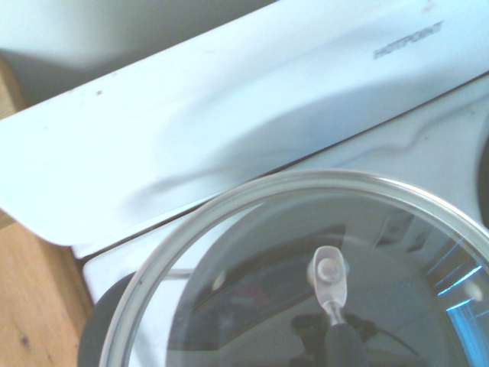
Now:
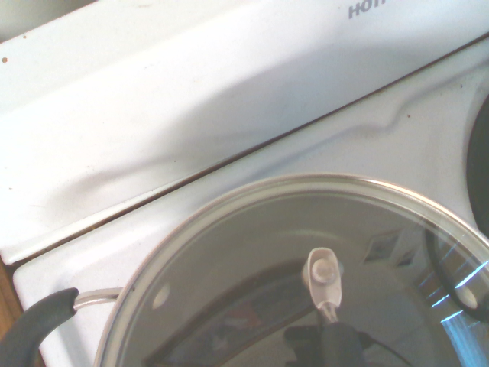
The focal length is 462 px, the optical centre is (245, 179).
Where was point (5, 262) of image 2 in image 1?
[76, 256]
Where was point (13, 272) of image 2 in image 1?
[83, 265]
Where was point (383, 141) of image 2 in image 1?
[403, 160]
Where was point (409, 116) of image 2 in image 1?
[426, 138]
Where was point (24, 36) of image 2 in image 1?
[115, 73]
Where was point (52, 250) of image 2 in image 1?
[118, 246]
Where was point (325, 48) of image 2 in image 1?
[354, 82]
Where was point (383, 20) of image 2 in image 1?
[403, 59]
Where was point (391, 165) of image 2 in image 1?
[410, 181]
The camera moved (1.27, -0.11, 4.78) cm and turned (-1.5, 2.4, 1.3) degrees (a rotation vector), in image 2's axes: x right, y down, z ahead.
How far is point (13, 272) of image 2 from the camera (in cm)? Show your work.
In image 1: (83, 265)
Lens distortion: small
With the camera's turn undone = (83, 265) rotated by (1.5, -2.4, -1.3) degrees = (64, 258)
Shift in x = 64 − 13 = 51 px
Pixels from centre = 64 − 245 = -181 px
Depth = (focal length × move right − pixels from centre × move ahead) / shift = (462 × 1.27 − (-181) × 4.78) / 51 = (586.74 − (-865.18)) / 51 = 1451.92 / 51 = 28.5 cm
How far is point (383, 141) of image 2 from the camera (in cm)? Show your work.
In image 1: (403, 160)
Lens distortion: small
With the camera's turn undone = (403, 160) rotated by (1.5, -2.4, -1.3) degrees = (381, 145)
Shift in y = 145 − 141 = 4 px, too small to triangulate
Depth ≈ 31.6 cm
